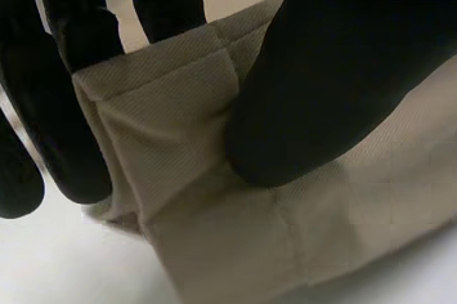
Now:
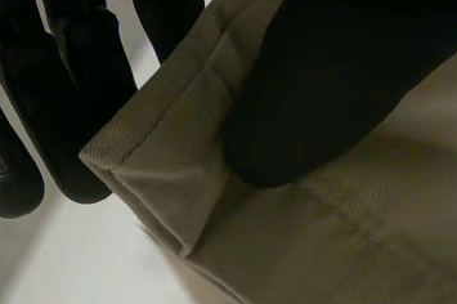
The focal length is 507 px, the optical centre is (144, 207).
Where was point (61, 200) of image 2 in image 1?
hidden
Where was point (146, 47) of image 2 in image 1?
out of view
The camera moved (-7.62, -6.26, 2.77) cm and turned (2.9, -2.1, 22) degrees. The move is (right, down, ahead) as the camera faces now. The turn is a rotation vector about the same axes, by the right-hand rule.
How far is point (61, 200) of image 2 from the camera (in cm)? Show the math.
Same point in image 1: hidden, so can't triangulate
Estimated depth ~ 66.3 cm
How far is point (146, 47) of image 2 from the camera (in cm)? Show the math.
Same point in image 1: out of view, so can't triangulate
Estimated depth ~ 73.5 cm
